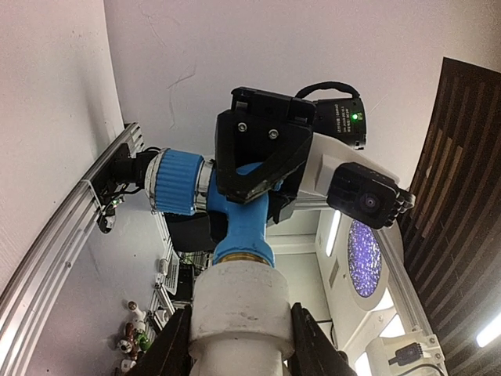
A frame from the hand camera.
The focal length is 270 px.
Identify the ribbed blue knob and give its position relative to the camera as x, y, z in centimeters, using the axes x forward, y right, z up.

(13.8, -3.4, 0.9)

Estimate the offset from the camera to the white fitting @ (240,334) in centimeters, expressed along x forward, y right, z up.

(6.9, -0.1, -4.4)

